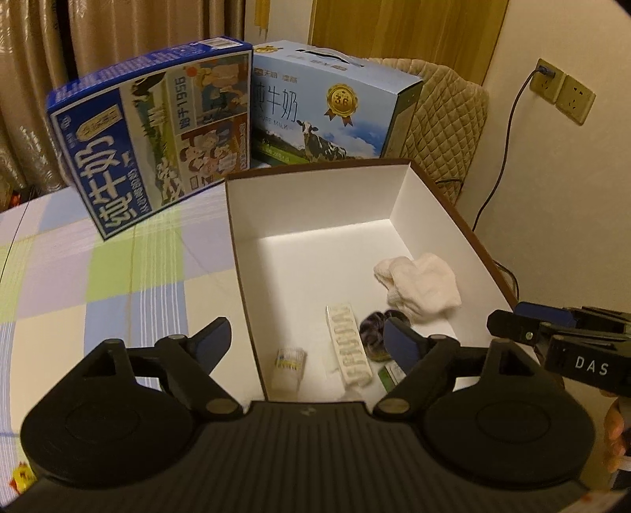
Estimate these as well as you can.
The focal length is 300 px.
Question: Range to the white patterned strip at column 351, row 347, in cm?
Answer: 27.4 cm

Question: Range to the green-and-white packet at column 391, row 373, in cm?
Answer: 27.2 cm

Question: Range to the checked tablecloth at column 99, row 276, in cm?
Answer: 33.3 cm

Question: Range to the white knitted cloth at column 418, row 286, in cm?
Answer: 31.0 cm

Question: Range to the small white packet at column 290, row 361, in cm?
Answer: 27.5 cm

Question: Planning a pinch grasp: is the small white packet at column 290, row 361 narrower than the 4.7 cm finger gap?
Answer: yes

